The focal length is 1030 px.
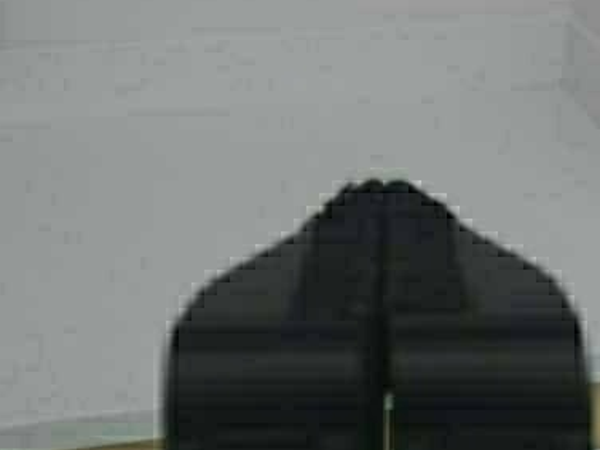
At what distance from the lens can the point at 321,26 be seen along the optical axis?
127.1cm

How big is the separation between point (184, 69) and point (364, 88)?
22.5 centimetres

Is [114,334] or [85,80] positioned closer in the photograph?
[114,334]

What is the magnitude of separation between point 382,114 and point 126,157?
0.310m

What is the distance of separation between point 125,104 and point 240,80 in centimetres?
14.2

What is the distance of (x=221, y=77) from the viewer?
1280mm

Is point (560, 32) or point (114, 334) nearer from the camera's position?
point (114, 334)

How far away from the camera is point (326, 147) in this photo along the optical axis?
1192 mm

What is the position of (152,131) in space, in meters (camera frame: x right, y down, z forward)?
(-0.175, -0.112, 1.251)

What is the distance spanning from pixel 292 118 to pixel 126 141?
19.7 centimetres

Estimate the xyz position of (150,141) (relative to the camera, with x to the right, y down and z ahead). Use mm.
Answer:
(-173, -99, 1228)

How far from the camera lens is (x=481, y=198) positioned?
106.7 centimetres

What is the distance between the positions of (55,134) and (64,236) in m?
0.245

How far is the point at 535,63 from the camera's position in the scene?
1.312 m

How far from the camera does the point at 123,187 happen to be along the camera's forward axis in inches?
44.61

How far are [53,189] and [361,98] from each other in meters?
0.397

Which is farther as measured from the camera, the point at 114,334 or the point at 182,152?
the point at 182,152

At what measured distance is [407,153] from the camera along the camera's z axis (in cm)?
116.8

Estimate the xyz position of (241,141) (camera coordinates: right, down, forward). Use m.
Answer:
(-0.068, -0.098, 1.216)

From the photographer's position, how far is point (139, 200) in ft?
3.623

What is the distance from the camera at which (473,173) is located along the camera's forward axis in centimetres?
111.8
